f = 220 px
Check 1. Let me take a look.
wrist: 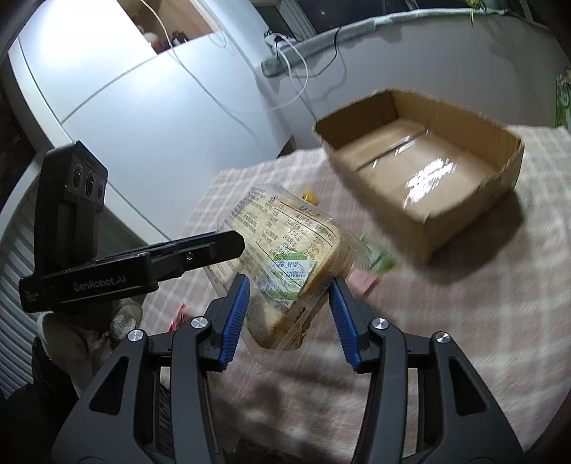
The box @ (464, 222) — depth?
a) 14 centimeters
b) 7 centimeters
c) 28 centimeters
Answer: a
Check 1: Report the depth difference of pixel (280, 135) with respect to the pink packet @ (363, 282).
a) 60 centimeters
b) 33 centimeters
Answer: a
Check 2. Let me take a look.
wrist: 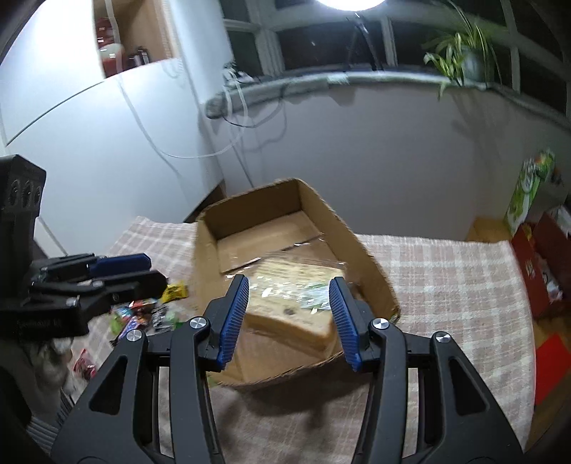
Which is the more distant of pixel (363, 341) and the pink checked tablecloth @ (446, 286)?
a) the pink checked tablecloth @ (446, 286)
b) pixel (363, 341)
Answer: a
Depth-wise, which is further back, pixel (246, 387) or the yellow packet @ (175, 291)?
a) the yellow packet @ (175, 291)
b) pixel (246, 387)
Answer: a
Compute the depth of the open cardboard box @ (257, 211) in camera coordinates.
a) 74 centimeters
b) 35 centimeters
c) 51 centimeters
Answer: b
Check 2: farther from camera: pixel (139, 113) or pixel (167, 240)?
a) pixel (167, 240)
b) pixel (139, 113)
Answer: b
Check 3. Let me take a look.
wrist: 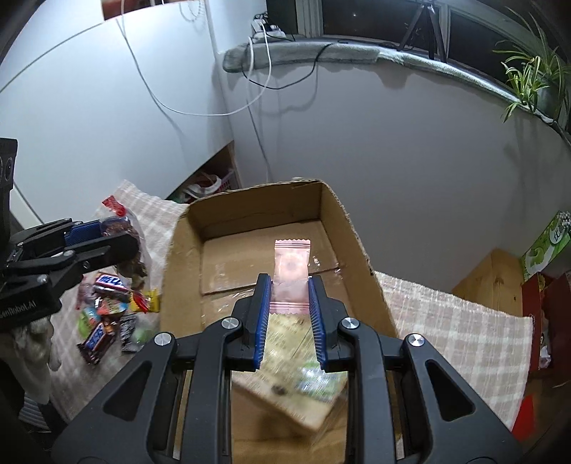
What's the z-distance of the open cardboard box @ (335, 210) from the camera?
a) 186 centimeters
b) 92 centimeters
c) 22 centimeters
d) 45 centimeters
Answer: c
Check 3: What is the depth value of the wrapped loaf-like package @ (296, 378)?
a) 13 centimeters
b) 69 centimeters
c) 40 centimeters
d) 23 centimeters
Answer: a
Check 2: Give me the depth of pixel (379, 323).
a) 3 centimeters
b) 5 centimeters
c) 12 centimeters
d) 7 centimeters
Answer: d
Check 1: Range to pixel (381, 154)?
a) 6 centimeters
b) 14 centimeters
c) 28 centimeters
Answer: c
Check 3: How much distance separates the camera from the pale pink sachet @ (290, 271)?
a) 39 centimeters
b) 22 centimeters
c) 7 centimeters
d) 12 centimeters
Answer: d
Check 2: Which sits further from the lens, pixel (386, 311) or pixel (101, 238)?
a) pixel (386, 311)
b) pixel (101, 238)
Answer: b
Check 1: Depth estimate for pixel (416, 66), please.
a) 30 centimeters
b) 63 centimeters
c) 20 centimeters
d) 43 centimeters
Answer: d
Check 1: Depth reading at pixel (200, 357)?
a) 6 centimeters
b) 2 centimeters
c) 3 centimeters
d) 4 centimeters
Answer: a
